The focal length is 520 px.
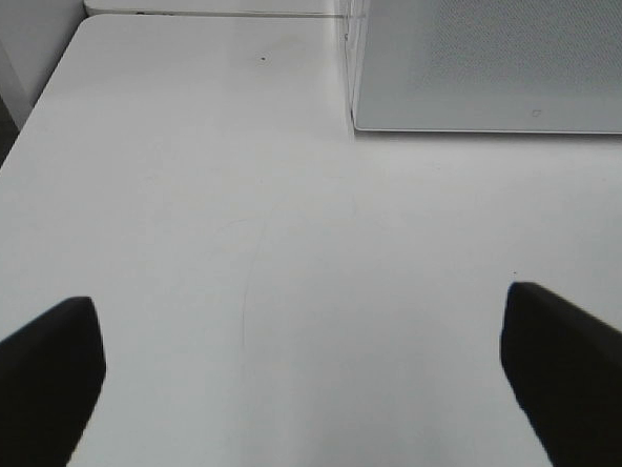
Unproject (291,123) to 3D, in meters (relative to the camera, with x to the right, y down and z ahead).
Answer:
(-0.020, -0.115, 0.540)

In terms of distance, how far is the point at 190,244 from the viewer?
1.434ft

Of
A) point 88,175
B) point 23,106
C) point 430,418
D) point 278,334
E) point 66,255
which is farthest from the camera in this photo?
point 23,106

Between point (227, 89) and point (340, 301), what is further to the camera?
point (227, 89)

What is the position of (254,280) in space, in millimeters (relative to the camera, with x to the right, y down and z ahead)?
(-45, 37, 414)

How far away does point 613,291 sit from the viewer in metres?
0.41

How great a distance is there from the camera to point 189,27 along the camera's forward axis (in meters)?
0.66

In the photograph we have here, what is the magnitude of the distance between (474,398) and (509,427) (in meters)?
0.03

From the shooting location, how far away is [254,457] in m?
0.33

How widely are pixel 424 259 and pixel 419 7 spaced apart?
0.20 meters

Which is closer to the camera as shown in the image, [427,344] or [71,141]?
[427,344]

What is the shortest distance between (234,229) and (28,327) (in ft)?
1.14

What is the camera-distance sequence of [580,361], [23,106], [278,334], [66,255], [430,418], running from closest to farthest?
1. [580,361]
2. [430,418]
3. [278,334]
4. [66,255]
5. [23,106]

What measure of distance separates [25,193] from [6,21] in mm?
187

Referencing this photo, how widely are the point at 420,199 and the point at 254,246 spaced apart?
0.16 m

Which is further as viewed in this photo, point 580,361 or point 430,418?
point 430,418

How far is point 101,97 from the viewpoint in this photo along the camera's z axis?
567mm

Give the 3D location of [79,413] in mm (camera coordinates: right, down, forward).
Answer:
(-49, 38, 111)

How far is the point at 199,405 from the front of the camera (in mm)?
351

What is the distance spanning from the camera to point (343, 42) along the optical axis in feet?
2.10

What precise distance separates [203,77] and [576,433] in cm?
56.6

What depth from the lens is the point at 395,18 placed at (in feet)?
1.39

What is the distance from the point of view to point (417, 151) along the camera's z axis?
1.678ft
